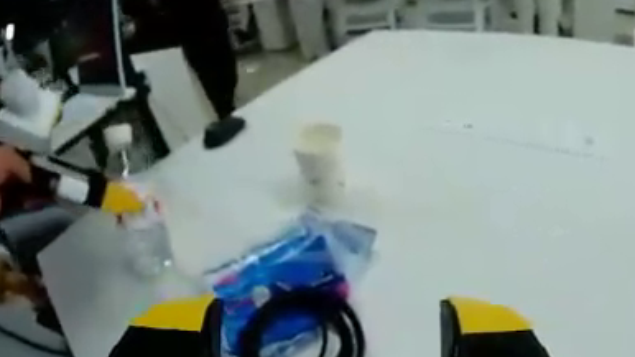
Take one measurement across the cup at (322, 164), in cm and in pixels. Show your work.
Physical size ≈ 4.8 cm
Edges: (301, 166), (342, 163)
Apparent size = √((342 - 301)² + (166 - 163)²) = 41 px
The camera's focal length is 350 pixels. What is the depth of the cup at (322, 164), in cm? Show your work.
Distance = focal length × physical size / apparent size = 350 × 4.8 / 41 = 41.0 cm
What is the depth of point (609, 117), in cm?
43.5
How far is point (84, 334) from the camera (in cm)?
29.2
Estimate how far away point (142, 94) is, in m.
0.75
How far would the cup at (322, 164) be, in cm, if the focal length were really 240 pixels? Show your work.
Distance = focal length × physical size / apparent size = 240 × 4.8 / 41 = 28.1 cm
